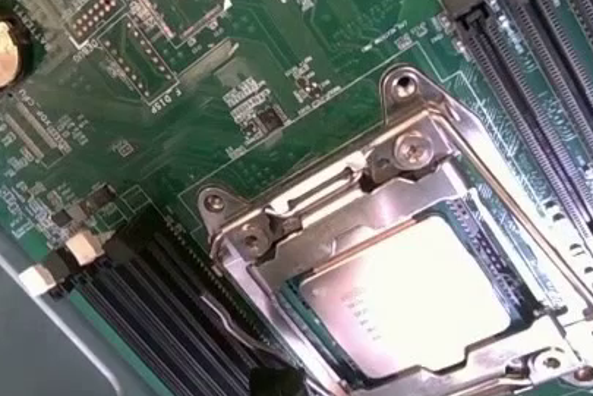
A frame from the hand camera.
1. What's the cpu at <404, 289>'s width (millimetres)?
Close to 42 mm.
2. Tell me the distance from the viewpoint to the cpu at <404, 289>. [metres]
The camera is 0.147 m from the cpu at <404, 289>.
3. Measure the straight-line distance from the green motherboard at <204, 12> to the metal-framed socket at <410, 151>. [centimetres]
5.8 cm or so.
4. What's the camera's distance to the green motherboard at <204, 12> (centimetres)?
Depth: 13.4 cm.
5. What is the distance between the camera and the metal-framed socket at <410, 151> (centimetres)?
The metal-framed socket at <410, 151> sits about 13.3 cm away.
